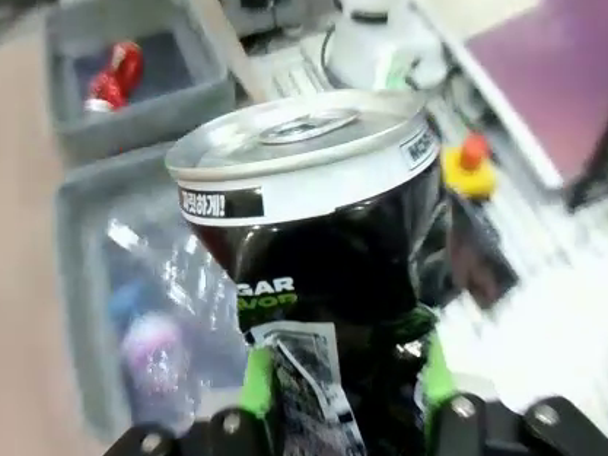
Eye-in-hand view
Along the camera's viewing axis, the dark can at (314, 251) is 0.103 m out.
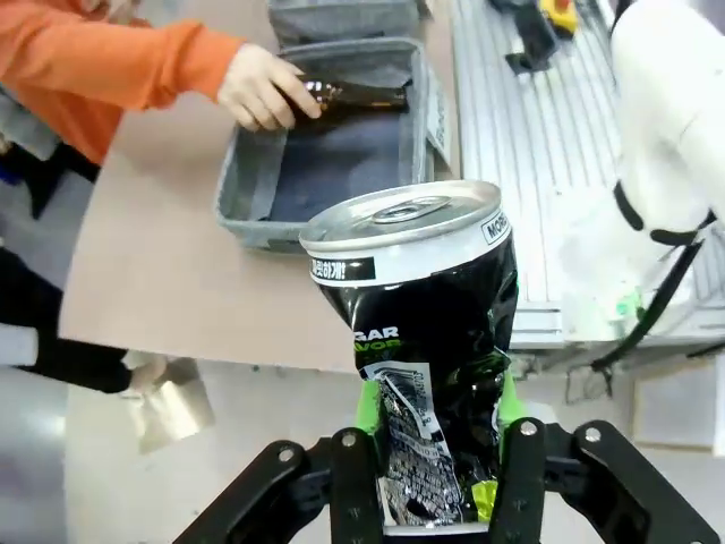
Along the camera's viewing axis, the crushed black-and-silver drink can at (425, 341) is 0.108 m out.
